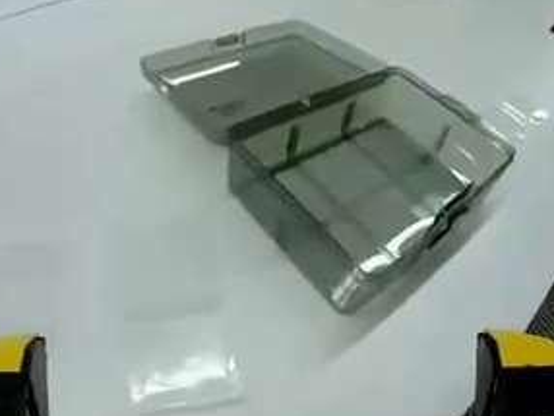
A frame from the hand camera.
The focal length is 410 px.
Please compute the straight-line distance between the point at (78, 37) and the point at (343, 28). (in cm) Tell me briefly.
About 29.1 cm, straight-line.

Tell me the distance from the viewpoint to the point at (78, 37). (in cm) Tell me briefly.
Close to 35.2 cm.

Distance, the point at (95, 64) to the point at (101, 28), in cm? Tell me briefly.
Straight line: 7.7 cm.

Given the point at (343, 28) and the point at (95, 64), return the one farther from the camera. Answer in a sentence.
My answer is the point at (343, 28).

